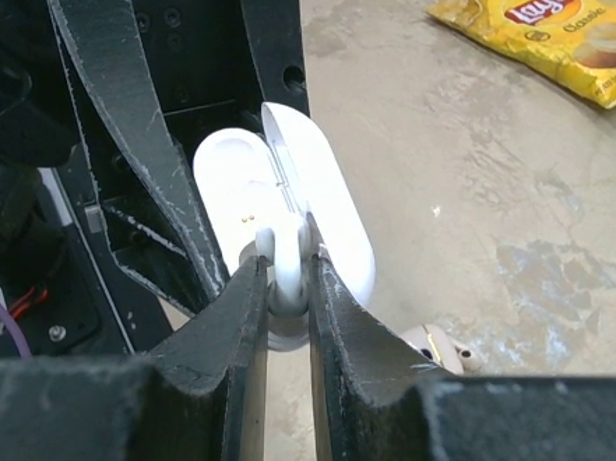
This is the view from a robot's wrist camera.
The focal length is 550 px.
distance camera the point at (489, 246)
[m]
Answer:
0.466 m.
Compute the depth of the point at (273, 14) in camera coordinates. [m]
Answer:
0.171 m.
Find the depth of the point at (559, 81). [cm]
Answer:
53.6 cm.
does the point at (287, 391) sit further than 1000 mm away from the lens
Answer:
No.
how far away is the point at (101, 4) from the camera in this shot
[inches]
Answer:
5.9 in.
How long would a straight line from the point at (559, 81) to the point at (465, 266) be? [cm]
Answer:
22.5 cm.
